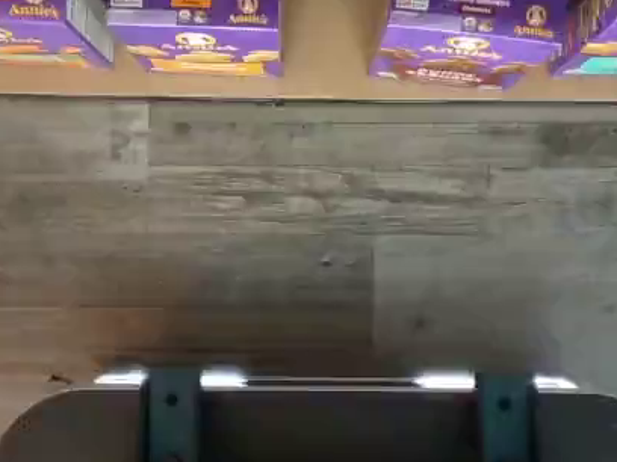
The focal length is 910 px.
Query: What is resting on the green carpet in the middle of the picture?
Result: The surface in the middle isn't green carpet but a greyish-brown wood-look surface, and nothing is resting on it there.
Query: What's the depth of the floor at <153, 252> in this frame? A rough figure will do.
Result: 98 cm.
Query: From where this photo was taken, how far away is pixel <546, 329>? A rough figure will do.
Result: 98 cm.
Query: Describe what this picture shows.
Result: A camera looks down at a greyish-brown wood-look surface, with Annie's boxes on a tan shelf along the top edge and a dark gripper-like device with bright lights along the bottom.
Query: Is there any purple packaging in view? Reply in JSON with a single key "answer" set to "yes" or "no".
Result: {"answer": "yes"}
